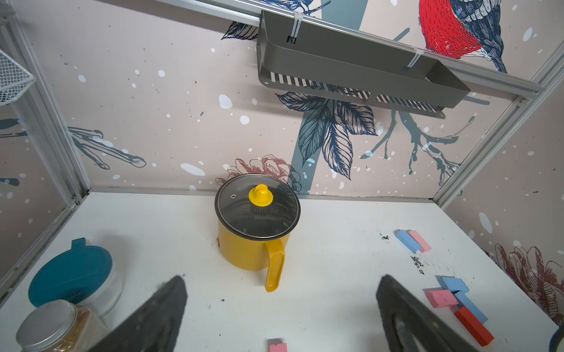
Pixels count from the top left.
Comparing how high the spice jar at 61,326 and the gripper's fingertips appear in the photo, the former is lower.
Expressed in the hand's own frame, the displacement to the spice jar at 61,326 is 236mm to the left, 148mm down and 58mm forward.
